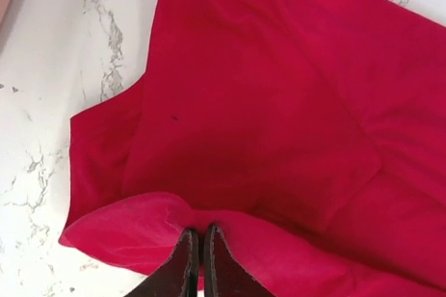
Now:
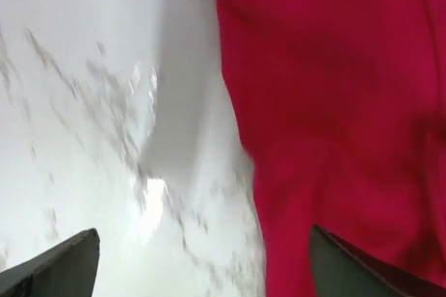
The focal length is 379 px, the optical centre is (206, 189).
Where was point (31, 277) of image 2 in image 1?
on the gripper
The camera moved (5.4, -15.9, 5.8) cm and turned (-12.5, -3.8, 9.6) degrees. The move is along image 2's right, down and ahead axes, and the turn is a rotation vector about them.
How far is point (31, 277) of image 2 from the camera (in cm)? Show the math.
Same point in image 1: it moves with the camera, so can't triangulate
Depth by eye ≈ 9.3 cm
